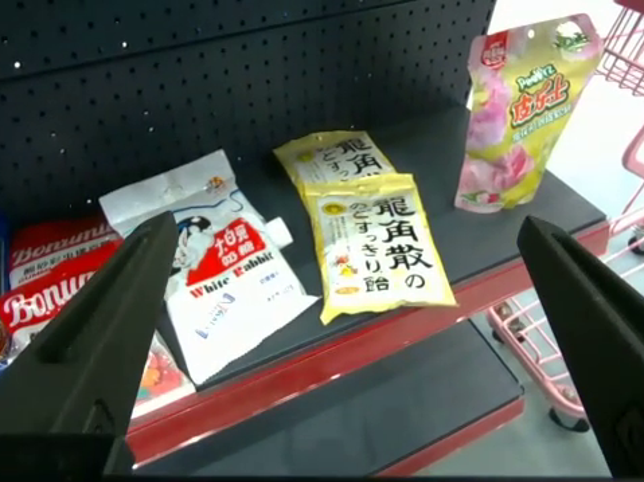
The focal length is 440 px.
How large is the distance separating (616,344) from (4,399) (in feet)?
0.360

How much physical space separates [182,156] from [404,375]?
21.10 inches

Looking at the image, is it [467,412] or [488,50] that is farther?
[467,412]

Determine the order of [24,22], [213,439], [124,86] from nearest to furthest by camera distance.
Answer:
[24,22] → [124,86] → [213,439]

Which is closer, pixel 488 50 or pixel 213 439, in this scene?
pixel 488 50

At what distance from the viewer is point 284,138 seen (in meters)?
0.594

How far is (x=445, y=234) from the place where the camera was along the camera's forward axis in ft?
1.656

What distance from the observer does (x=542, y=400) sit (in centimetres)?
86.5

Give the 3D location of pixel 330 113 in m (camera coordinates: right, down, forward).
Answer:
(0.011, -0.171, 0.597)

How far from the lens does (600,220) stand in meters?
0.527

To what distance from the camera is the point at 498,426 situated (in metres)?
0.798

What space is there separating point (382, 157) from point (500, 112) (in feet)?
0.523

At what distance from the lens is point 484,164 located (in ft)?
1.598

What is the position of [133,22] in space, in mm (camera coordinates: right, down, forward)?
(-181, -211, 423)

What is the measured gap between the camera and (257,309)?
40.6cm

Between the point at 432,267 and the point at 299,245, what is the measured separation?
0.468 ft

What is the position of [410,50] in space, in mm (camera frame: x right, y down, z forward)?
(117, -251, 584)

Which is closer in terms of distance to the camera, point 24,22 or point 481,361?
point 24,22

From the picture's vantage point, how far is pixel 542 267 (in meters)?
0.117

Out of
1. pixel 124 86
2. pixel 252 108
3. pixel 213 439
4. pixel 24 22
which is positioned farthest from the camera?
pixel 213 439

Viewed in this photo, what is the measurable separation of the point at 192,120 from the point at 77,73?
128 millimetres

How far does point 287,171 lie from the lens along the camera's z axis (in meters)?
0.562

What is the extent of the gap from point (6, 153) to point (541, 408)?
3.118ft
